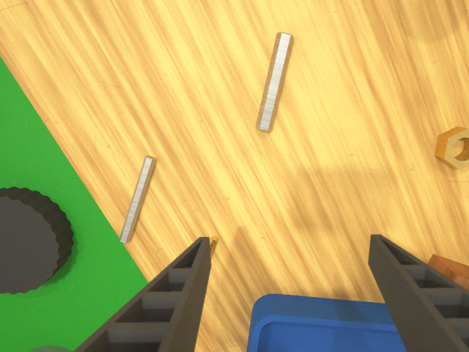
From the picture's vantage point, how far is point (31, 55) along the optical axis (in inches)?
7.16

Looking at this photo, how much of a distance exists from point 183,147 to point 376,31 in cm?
11.7

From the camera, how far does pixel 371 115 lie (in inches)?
7.18

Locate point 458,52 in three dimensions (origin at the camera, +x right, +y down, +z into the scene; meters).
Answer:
(0.116, -0.064, 0.173)

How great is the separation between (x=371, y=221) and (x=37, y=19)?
8.07 inches

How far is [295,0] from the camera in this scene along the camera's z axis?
170mm

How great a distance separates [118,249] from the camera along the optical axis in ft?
0.68

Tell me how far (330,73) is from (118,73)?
109 millimetres

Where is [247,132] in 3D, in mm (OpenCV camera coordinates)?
(7, -23, 187)

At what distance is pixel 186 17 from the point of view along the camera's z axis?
174 millimetres

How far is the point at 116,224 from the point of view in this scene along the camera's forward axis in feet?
0.67

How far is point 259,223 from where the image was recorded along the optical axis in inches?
7.89

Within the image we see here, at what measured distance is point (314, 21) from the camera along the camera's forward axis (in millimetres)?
172

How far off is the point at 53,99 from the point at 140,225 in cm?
8.0

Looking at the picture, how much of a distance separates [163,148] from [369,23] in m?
0.12

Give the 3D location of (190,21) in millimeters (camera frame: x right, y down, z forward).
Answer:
(-22, -77, 175)

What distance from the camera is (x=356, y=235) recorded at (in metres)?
0.20
